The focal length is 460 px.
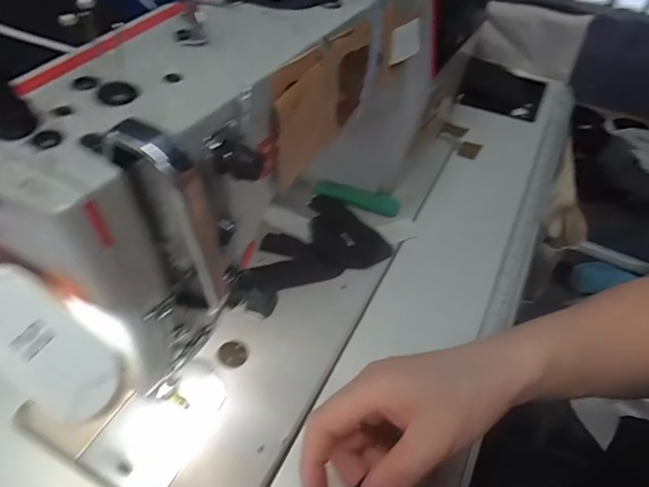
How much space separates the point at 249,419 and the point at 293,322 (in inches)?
3.30

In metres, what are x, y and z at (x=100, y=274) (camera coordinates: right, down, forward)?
(-0.087, 0.012, 0.179)

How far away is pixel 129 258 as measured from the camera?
18.2 centimetres

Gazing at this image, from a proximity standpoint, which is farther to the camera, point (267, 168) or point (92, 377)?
point (267, 168)

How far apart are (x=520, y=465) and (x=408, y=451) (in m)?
0.28

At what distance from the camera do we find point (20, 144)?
16.6 centimetres

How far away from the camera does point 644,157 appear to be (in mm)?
985

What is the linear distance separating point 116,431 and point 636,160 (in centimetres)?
108.9

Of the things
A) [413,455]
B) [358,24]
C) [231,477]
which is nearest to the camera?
[413,455]

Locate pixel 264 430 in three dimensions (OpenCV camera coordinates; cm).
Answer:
(-4.1, 13.0, 32.0)

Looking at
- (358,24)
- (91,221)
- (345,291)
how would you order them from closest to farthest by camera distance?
1. (91,221)
2. (358,24)
3. (345,291)

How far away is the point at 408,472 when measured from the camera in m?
0.23

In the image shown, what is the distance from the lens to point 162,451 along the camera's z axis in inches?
12.14

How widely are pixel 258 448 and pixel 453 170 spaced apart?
0.36 meters

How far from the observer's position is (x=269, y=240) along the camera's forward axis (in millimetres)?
437

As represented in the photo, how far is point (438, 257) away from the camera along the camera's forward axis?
1.501ft

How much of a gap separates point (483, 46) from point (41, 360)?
0.65 meters

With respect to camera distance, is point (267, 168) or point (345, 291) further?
point (345, 291)

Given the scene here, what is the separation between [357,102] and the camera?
29.9 cm

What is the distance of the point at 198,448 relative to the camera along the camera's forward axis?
1.017ft

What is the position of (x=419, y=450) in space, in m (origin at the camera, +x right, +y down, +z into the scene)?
(0.048, 0.105, 0.234)

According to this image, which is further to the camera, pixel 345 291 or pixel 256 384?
pixel 345 291

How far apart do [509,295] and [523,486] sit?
18.4 cm
